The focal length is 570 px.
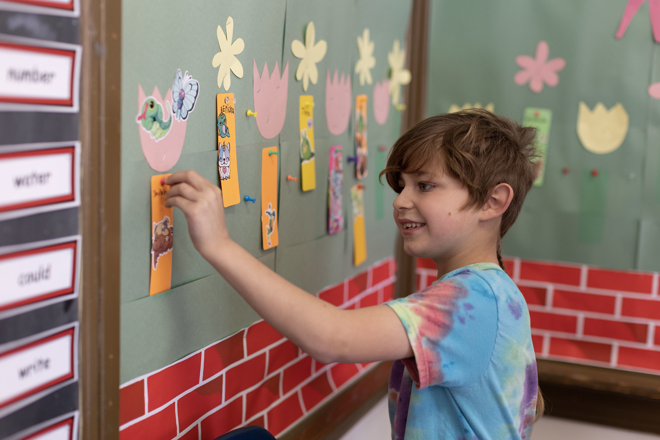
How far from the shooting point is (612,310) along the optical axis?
1729 mm

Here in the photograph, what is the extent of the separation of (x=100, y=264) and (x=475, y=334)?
51 cm

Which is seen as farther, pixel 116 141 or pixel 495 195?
pixel 495 195

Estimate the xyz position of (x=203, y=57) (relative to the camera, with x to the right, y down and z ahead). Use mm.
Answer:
(-193, -248, 867)

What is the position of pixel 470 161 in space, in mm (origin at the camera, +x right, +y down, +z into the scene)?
(225, -93, 912)

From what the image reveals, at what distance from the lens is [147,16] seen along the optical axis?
0.76 meters

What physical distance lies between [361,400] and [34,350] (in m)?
1.04

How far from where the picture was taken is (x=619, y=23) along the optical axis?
5.33 ft

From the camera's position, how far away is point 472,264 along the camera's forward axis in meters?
0.93

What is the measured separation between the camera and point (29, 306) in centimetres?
65

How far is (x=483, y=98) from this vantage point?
178 centimetres

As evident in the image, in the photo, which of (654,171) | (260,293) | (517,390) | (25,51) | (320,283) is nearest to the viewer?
(25,51)

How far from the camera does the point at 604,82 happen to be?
1.66 meters

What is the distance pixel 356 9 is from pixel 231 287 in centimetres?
79

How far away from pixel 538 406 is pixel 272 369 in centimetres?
54

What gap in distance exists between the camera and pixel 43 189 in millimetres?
644

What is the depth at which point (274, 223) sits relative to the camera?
3.64 ft

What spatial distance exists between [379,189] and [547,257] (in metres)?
0.58

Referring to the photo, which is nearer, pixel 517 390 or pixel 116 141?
pixel 116 141

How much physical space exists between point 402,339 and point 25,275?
46 centimetres

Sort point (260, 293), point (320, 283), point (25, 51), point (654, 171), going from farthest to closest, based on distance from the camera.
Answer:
point (654, 171), point (320, 283), point (260, 293), point (25, 51)

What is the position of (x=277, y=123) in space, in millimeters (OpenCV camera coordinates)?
(-100, -185, 1092)

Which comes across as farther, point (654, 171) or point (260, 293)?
point (654, 171)
